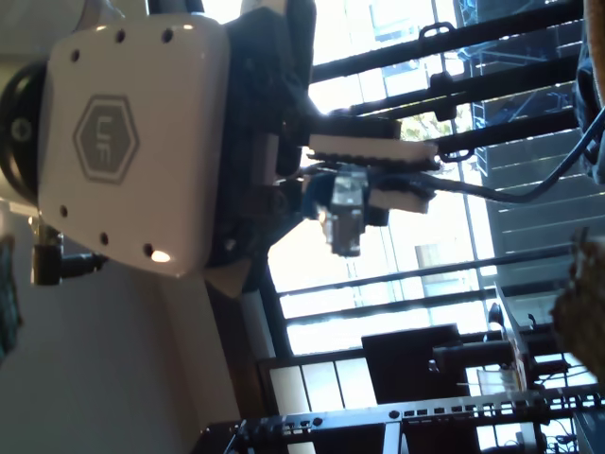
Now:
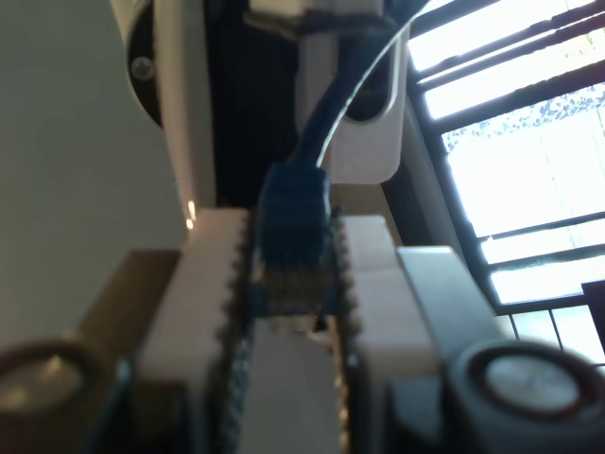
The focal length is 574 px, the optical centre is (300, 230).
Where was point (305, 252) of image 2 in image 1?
moved
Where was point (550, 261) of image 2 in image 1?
[335, 317]
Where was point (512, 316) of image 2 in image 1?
[302, 367]
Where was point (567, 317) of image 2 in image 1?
[348, 368]
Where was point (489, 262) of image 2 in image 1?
[285, 316]
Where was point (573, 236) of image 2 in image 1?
[355, 296]
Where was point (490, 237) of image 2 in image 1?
[287, 294]
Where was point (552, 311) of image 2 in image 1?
[336, 363]
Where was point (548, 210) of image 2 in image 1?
[337, 271]
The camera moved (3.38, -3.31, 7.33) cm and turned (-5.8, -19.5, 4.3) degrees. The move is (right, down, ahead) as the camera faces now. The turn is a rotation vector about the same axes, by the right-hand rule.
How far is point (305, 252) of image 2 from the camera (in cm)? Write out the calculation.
Same point in image 1: it moved, so can't triangulate
Estimated depth ≈ 11.2 cm
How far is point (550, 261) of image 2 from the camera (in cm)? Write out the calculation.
Same point in image 1: (335, 317)
Lens distortion: small
Without the rotation = (335, 317) rotated by (5.8, 19.5, -4.3) degrees = (547, 252)
Parallax in y = 252 - 261 = -9 px, too small to triangulate
Estimated depth ≈ 242.6 cm
